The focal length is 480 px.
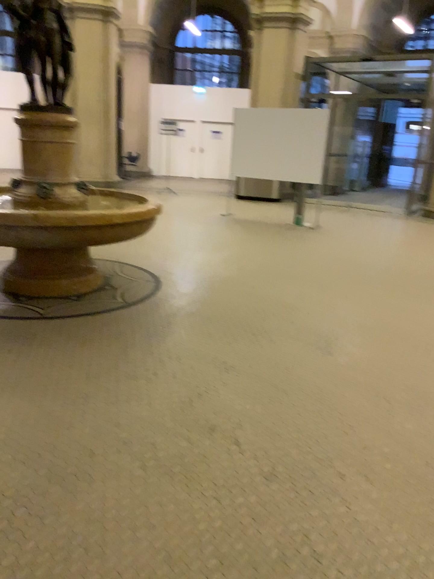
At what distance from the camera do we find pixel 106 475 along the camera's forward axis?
1999 millimetres

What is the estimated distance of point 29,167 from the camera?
3.98m

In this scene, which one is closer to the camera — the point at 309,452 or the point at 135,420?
the point at 309,452

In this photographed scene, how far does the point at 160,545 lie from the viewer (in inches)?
65.7

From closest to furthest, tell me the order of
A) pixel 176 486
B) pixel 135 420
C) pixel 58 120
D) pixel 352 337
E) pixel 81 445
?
pixel 176 486 < pixel 81 445 < pixel 135 420 < pixel 352 337 < pixel 58 120

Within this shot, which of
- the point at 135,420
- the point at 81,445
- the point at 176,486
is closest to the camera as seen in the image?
the point at 176,486

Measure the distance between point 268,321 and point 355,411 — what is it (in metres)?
1.36

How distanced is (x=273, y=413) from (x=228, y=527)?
839 mm

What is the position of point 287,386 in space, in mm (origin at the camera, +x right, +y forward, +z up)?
(416, 2822, -608)

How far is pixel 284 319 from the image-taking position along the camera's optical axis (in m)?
3.93

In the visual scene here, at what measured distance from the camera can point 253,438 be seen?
2307mm

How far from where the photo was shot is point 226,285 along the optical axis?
15.4 ft

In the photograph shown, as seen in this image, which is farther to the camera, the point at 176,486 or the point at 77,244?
the point at 77,244

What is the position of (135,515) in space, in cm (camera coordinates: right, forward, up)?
(-30, 179, -87)

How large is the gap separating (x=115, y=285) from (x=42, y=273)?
0.65 metres

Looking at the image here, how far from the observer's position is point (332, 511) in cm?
188

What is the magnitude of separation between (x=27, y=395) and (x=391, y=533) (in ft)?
6.12

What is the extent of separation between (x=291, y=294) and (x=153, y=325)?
4.98 feet

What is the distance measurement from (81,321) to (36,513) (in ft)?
6.57

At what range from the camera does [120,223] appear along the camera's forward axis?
3.79m

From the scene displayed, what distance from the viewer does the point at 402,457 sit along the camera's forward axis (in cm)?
223

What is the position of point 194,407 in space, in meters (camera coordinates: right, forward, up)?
(-0.12, 2.55, -0.66)

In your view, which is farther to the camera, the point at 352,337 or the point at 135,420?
the point at 352,337
